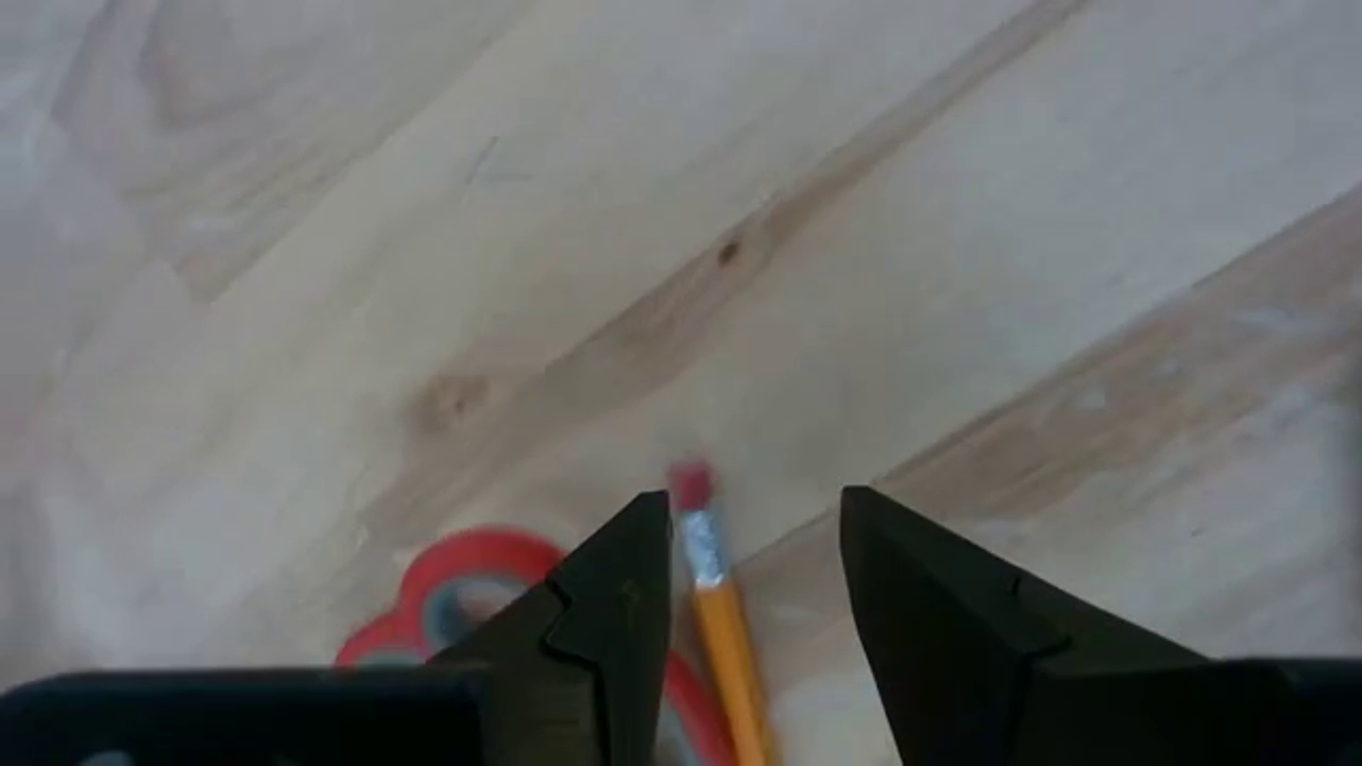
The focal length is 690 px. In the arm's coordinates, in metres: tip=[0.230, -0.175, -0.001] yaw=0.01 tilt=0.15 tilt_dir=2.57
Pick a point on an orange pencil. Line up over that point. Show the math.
Orange pencil: pixel (720, 618)
Spot straight below the gripper: (752, 480)
Error right in the image ≈ -0.005 m
Error up in the image ≈ -0.025 m
Image right, in the arm's axes = (cos(yaw), sin(yaw)) = (cos(0.01), sin(0.01)) = (1.000, 0.010)
Image up, in the arm's axes = (-sin(yaw), cos(yaw)) = (-0.010, 1.000)
Move = error right * image right + error up * image up = -0.005 * (1.000, 0.010) + (-0.025) * (-0.010, 1.000) = (-0.005, -0.025) m
Target = tip + move = (0.230, -0.175) + (-0.005, -0.025) = (0.225, -0.200) m
Distance to move = sqrt((-0.005)^2 + (-0.025)^2) = 0.025 m
Lined up to begin with (within 0.02 m)? 0.025 >= 0.02, so no
